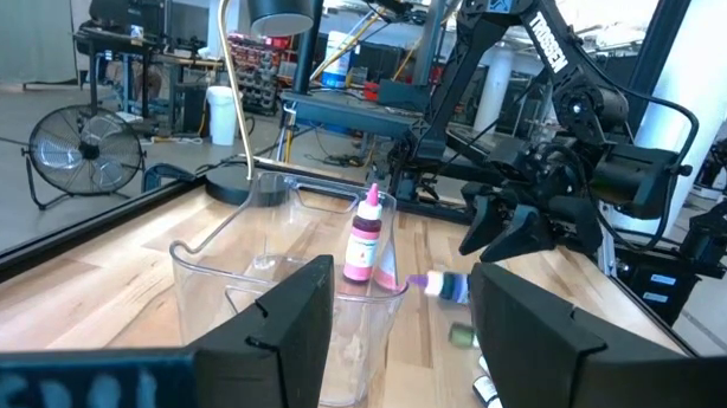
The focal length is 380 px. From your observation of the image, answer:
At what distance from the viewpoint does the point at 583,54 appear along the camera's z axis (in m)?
0.436

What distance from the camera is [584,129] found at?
1.383 feet

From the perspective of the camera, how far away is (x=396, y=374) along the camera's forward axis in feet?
1.050

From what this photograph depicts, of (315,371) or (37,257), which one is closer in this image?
(315,371)

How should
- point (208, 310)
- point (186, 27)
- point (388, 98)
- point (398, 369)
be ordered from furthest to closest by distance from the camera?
1. point (186, 27)
2. point (388, 98)
3. point (398, 369)
4. point (208, 310)

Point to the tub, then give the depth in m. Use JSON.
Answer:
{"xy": [213, 274], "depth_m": 0.253}

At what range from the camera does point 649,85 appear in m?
0.679

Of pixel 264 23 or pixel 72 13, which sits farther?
pixel 72 13

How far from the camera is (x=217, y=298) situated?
0.259 metres

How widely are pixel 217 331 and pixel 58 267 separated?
41.8 cm

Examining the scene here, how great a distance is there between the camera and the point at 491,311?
3.52 inches

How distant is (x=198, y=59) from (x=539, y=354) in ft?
13.238

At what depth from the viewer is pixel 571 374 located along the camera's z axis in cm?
6.2

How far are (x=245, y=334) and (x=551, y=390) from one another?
0.179ft

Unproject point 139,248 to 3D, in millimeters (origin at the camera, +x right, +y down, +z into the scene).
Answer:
(-251, 50, 430)

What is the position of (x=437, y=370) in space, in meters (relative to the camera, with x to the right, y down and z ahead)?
(0.065, 0.147, 0.333)

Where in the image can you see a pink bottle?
(367, 241)

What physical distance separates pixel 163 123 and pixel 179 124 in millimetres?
140

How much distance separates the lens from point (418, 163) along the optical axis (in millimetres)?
734
